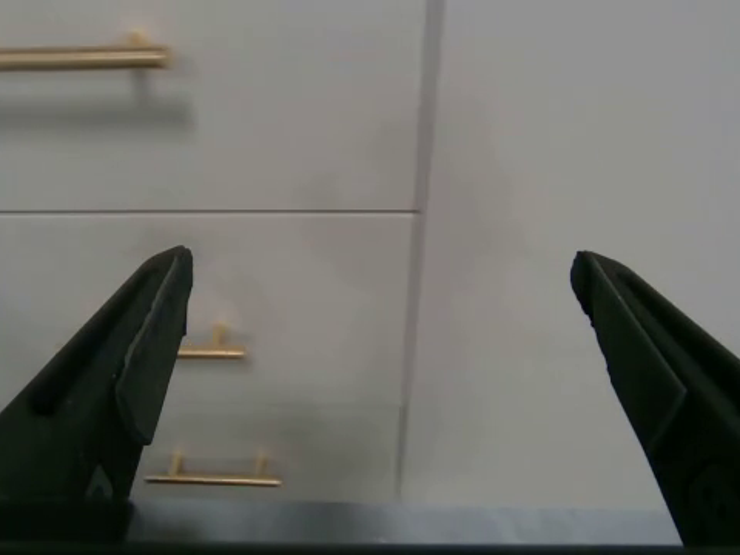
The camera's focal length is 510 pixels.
Compared to the surface at column 503, row 82, how much farther from the lens is the surface at column 517, row 196, in centimeters? Just the number.
=> 5.5
Given 50 centimetres, is the surface at column 134, row 181 nearer the camera than that? (yes/no)
=> Yes.
I want to know how far the drawers at column 136, row 139 is from the surface at column 555, row 147. Give it in centimeters. Just the number.
=> 26.1
